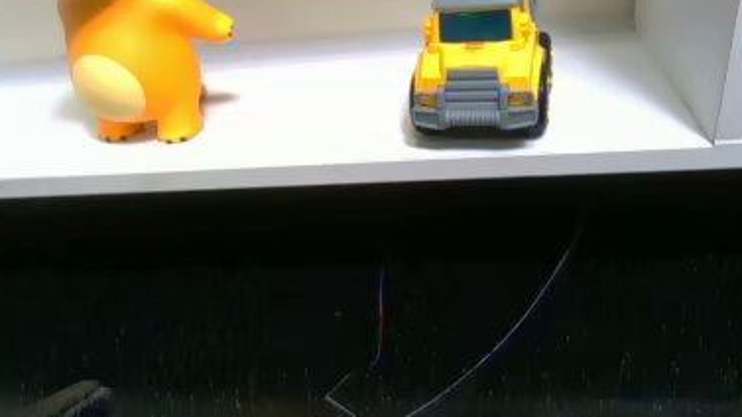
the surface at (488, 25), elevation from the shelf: 2 inches.
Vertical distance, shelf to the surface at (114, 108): 1 inch.
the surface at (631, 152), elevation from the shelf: 0 inches.
